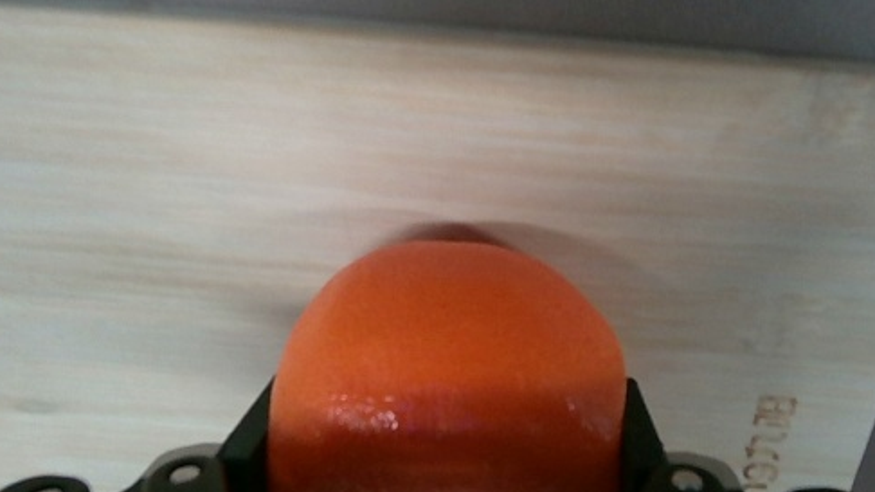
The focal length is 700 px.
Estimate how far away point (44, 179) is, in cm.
16.1
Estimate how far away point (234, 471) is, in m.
0.120
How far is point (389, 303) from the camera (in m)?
0.129
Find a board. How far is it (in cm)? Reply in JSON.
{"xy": [146, 181], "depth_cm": 16.1}
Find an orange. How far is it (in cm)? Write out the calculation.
Pixel: (447, 406)
Opposite edges: (270, 416), (622, 416)
Apparent size = 622 − 270 = 352 px
Physical size ≈ 6.4 cm
Distance from the camera = focal length × physical size ÷ apparent size = 700 × 6.4 ÷ 352 = 12.7 cm
